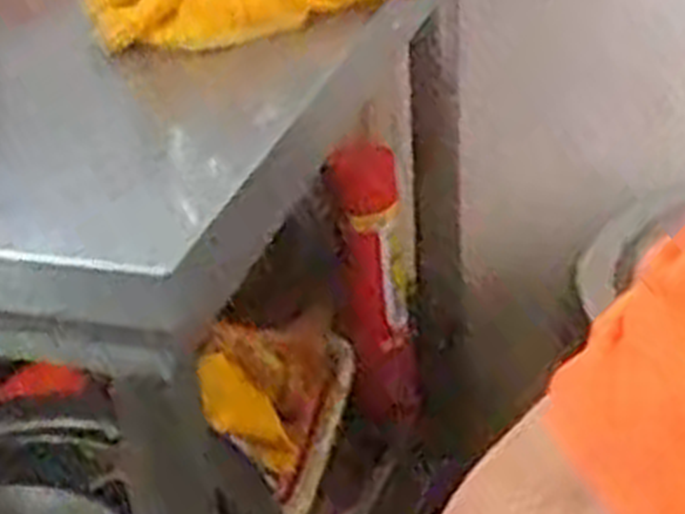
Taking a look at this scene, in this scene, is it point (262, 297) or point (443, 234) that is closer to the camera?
point (262, 297)

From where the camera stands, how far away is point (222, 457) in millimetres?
1172

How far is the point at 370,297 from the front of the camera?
1.282m

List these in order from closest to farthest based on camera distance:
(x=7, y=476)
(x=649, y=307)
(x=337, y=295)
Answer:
1. (x=649, y=307)
2. (x=7, y=476)
3. (x=337, y=295)

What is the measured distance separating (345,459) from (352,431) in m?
0.028

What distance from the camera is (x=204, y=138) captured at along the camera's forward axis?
0.912 metres

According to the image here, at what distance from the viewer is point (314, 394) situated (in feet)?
4.112

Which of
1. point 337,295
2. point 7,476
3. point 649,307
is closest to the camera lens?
point 649,307

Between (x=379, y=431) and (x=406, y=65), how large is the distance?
0.370 meters

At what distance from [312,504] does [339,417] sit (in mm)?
89

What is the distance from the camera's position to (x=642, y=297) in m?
0.342

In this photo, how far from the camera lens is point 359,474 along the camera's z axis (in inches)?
50.73

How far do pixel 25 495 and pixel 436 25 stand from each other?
0.561 meters

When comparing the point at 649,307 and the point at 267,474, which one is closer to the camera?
the point at 649,307

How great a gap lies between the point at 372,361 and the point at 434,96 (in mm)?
269

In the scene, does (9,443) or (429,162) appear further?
(429,162)

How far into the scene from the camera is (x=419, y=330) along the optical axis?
1.339 m

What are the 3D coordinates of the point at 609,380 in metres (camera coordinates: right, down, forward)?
(0.070, 0.033, 0.342)

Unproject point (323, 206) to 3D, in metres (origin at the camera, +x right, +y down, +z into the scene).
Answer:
(-0.017, -0.046, 1.206)

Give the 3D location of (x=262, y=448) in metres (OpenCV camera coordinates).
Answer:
(-0.074, 0.177, 1.207)

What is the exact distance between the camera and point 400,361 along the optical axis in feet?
4.355

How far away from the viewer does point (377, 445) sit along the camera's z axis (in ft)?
4.290

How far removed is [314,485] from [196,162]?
441mm
